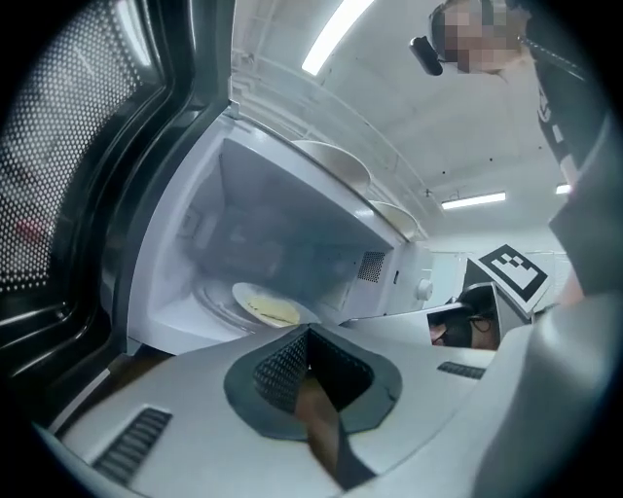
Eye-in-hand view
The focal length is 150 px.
**What distance separates the surface at (420, 208) from the camera, in millimeters?**
3250 mm

**What distance separates the surface at (360, 176) from the camera, in millimeters?**
162 mm

**What distance separates the surface at (391, 126) from the camera, in millimeters?**
2021 mm

**What distance separates the surface at (396, 162) from the camera, in millimeters?**
2475 mm

**What distance separates the surface at (241, 210) from the camera, in millimeters?**
335 mm

**What distance separates the surface at (222, 160) from the camera, in millimeters?**
131 mm

**Next, the distance between the surface at (420, 208) and the surface at (391, 126). [millimeters]**
2180 mm

**Say the depth of the surface at (325, 297). [millimeters]**
321 mm

